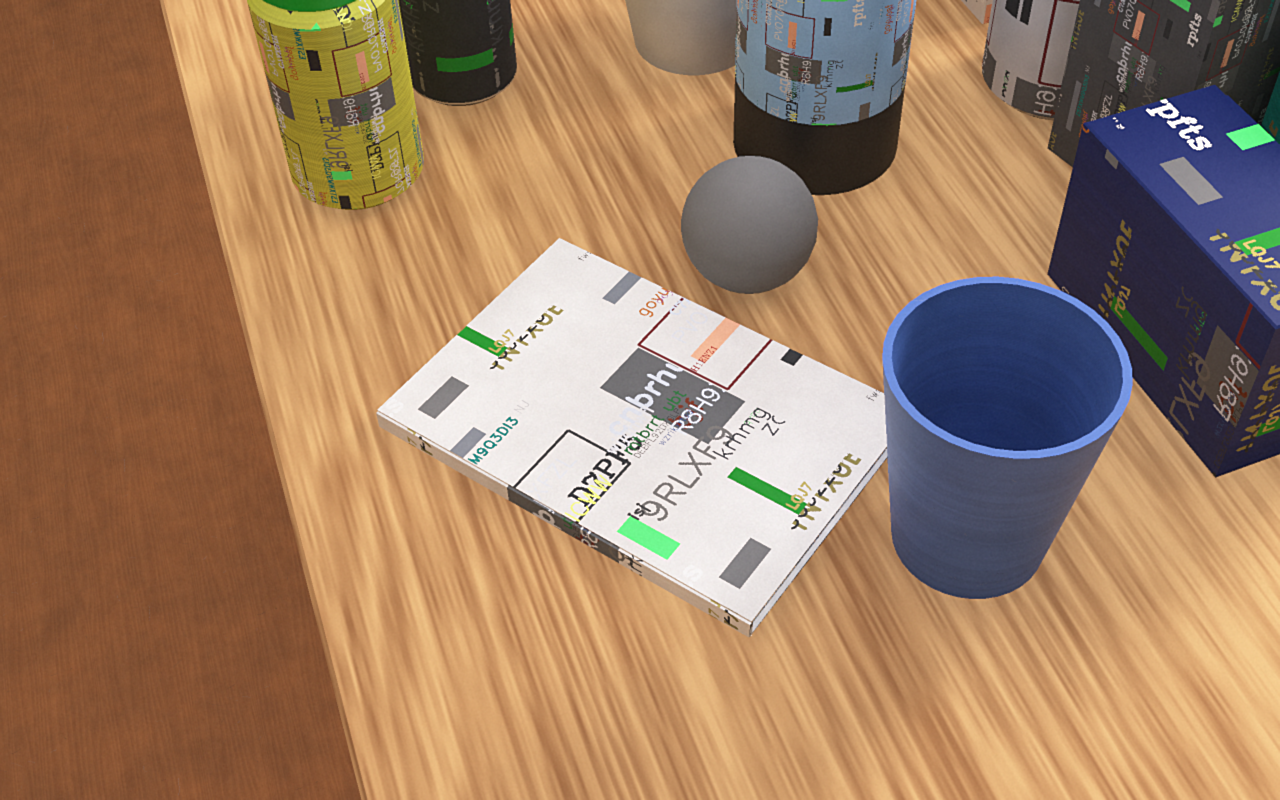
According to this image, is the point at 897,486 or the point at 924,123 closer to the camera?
the point at 897,486

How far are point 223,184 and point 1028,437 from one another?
38.1 centimetres

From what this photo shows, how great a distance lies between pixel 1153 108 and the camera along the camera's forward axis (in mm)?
609

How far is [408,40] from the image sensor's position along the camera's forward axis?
2.398ft

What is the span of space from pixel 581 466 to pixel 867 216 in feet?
0.628

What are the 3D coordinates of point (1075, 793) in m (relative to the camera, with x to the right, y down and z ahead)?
(0.142, 0.128, 0.510)

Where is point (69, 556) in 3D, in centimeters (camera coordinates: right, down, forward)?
(-62.1, 17.0, 170.8)

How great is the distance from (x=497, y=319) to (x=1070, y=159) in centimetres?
27.2

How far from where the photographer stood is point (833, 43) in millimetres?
642

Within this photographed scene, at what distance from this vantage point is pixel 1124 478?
0.595 m

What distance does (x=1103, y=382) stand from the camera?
1.706ft

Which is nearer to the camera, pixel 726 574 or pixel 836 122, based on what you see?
pixel 726 574

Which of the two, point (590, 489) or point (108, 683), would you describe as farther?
point (108, 683)

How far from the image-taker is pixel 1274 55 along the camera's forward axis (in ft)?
2.124

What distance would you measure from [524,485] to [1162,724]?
9.44 inches

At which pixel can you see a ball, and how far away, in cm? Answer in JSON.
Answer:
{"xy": [749, 224], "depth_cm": 62.2}

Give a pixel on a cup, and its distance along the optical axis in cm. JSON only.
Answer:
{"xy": [995, 396], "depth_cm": 56.4}

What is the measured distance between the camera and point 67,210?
2.081 metres

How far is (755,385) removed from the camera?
0.618m
